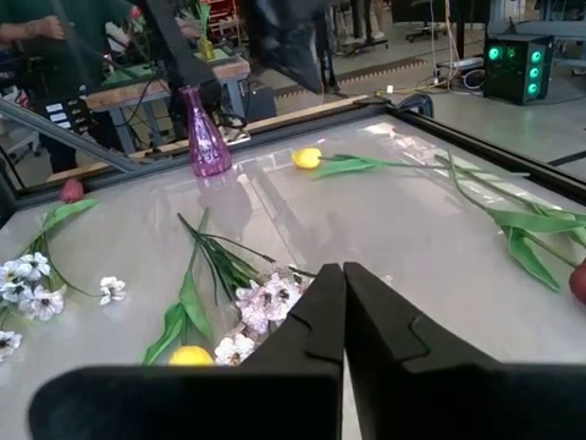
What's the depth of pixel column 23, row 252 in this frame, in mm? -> 551 millimeters
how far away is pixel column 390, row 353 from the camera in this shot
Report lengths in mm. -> 63 millimeters
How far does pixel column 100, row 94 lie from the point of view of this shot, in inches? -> 75.5 inches
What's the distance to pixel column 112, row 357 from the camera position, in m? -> 0.337 meters
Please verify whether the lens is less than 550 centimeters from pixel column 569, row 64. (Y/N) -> Y
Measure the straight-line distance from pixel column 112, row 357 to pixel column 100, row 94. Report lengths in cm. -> 190.8 centimeters
